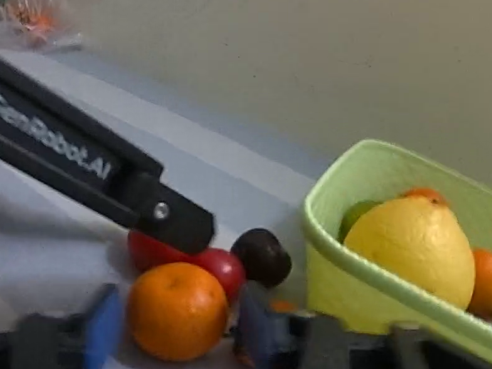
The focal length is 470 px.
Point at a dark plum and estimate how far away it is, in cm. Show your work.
Position in the image: (264, 255)
Endpoints: (243, 234), (281, 283)
Size in pixels = √((281 - 243)² + (283 - 234)²) = 62 px
Physical size ≈ 2.9 cm
Depth = focal length · physical size / size in pixels = 470 · 2.9 / 62 = 22.0 cm
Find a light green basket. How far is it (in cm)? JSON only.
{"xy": [376, 277], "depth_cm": 15.3}
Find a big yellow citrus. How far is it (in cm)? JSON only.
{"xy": [414, 259], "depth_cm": 17.3}
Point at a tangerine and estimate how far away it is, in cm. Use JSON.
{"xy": [179, 312], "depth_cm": 16.0}
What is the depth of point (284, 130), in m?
0.432
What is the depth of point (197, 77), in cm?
46.1
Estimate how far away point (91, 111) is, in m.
0.371
